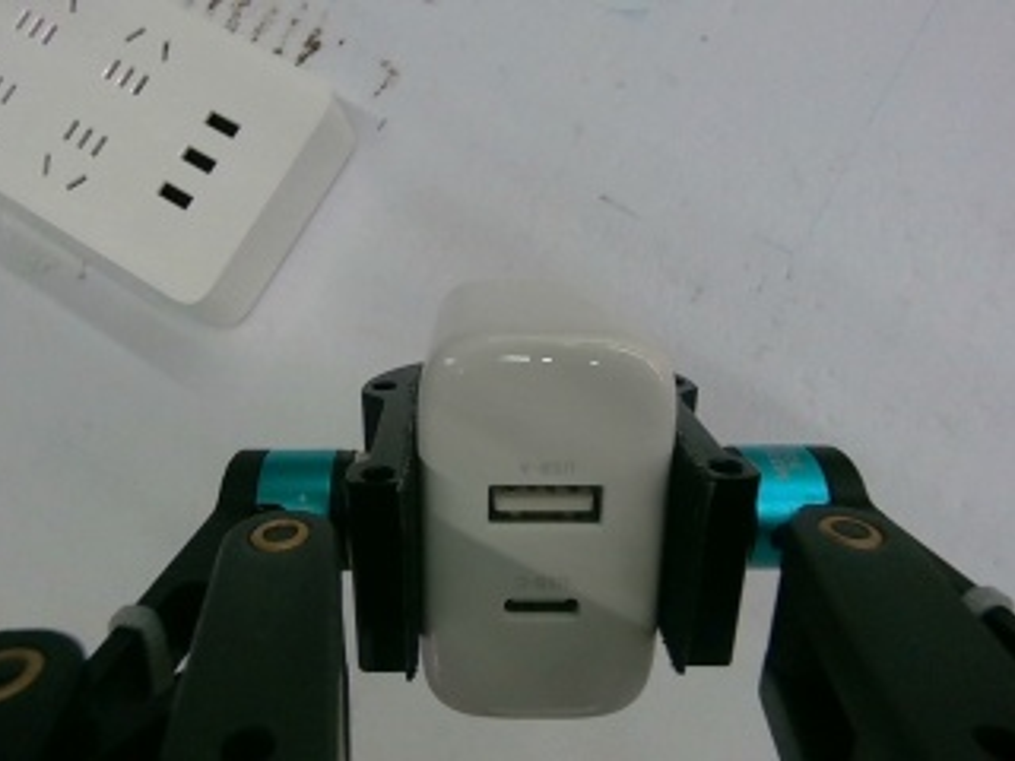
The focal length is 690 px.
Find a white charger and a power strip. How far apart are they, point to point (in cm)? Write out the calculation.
White charger: at (547, 391), depth: about 8.1 cm
Power strip: at (134, 125), depth: about 22.7 cm
Offset across the image: about 14.4 cm
Depth offset = 22.7 - 8.1 = 14.6 cm
Straight-line distance = sqrt(offset across the image^2 + depth offset^2) = sqrt(14.4^2 + 14.6^2) = 20.5 cm
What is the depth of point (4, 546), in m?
0.24
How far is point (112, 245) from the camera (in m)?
0.22
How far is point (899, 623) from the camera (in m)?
0.06
